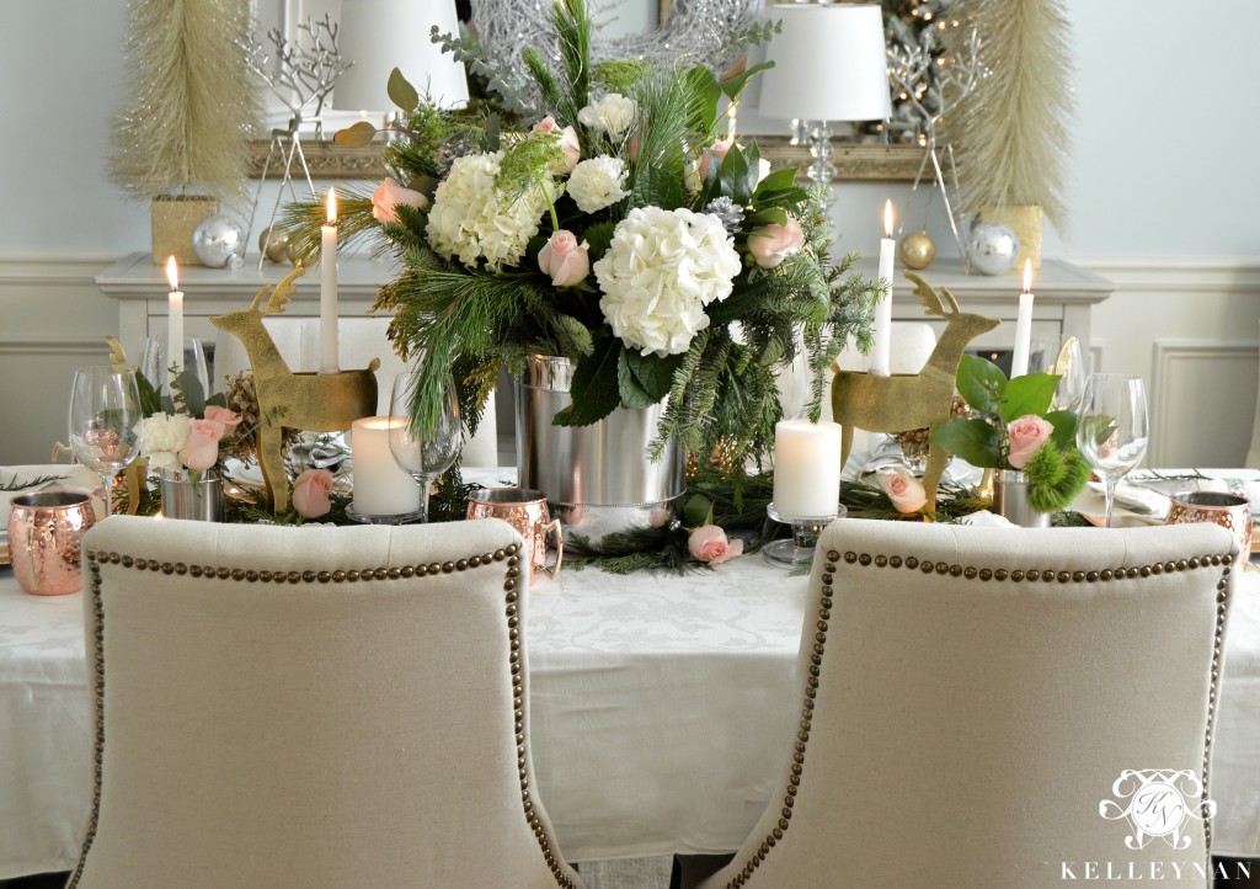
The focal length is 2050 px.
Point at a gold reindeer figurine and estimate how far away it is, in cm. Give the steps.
Location: (294, 389)
Opposite edges: (263, 286), (286, 509)
Span in pixels = √((286 - 263)² + (509 - 286)²) = 224 px
True span ≈ 26.2 cm
Distance = focal length · true span / span in pixels = 2050 · 26.2 / 224 = 239.8 cm
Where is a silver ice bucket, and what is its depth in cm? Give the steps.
Location: (590, 457)
Opposite edges: (517, 386), (650, 515)
Span in pixels = √((650 - 517)² + (515 - 386)²) = 185 px
True span ≈ 21.6 cm
Distance = focal length · true span / span in pixels = 2050 · 21.6 / 185 = 239.4 cm
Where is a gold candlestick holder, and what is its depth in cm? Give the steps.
Location: (909, 387)
Opposite edges: (842, 466), (957, 307)
Span in pixels = √((957 - 842)² + (466 - 307)²) = 196 px
True span ≈ 23.5 cm
Distance = focal length · true span / span in pixels = 2050 · 23.5 / 196 = 245.8 cm
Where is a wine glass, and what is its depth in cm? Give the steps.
Location: (1112, 427)
Opposite edges: (1109, 526), (1114, 373)
Span in pixels = √((1114 - 1109)² + (526 - 373)²) = 153 px
True span ≈ 17.6 cm
Distance = focal length · true span / span in pixels = 2050 · 17.6 / 153 = 235.8 cm
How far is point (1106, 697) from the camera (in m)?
1.848
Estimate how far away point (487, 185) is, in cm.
224.9
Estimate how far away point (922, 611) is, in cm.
182.5
